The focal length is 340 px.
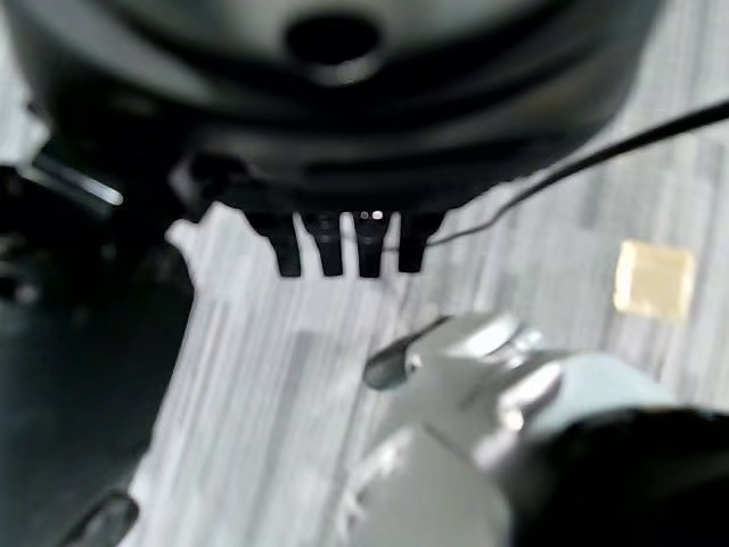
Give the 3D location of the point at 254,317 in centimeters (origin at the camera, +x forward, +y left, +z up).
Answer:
(68.3, 21.6, -6.4)

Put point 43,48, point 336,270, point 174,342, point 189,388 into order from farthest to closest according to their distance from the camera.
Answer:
point 189,388 → point 336,270 → point 174,342 → point 43,48

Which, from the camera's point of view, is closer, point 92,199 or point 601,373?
point 92,199

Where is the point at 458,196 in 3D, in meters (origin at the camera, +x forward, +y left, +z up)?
(0.075, -0.021, 0.020)

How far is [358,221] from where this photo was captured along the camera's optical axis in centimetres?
10.8

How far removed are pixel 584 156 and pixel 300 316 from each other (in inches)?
24.34

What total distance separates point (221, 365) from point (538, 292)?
63.5 centimetres

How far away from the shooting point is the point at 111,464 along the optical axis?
0.082m

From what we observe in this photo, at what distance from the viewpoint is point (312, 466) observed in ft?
2.189

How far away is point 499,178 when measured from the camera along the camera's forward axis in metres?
0.067

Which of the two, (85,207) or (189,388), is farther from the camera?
(189,388)

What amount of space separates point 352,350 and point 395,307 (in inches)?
4.69

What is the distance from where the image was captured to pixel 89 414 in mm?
73

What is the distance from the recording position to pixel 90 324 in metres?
0.069

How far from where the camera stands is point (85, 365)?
70mm

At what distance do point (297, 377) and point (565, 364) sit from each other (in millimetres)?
579

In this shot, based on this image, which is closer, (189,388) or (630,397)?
(630,397)

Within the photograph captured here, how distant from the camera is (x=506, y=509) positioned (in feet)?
0.427

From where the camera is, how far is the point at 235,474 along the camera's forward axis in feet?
2.245

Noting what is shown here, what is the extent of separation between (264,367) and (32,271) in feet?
2.147

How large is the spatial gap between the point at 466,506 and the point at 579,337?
61.7cm

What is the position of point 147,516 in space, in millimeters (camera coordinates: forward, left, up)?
(701, 442, -476)

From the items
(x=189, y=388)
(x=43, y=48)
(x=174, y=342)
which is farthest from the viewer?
(x=189, y=388)
